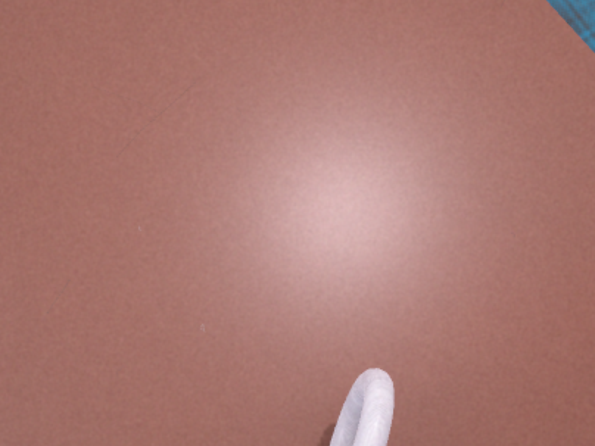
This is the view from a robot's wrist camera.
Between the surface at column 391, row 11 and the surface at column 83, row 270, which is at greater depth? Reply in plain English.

Of the surface at column 391, row 11 and the surface at column 83, row 270, the camera is farther from the surface at column 391, row 11.

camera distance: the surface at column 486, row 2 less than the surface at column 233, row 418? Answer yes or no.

no

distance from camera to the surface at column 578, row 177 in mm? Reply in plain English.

The camera is separated from the surface at column 578, row 177 by 343 mm.

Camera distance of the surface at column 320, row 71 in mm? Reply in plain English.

Relative to the camera, the surface at column 320, row 71 sits at a depth of 346 mm.

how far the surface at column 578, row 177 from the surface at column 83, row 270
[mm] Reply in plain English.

From the surface at column 578, row 177 to the surface at column 83, row 270 it is 233 mm.

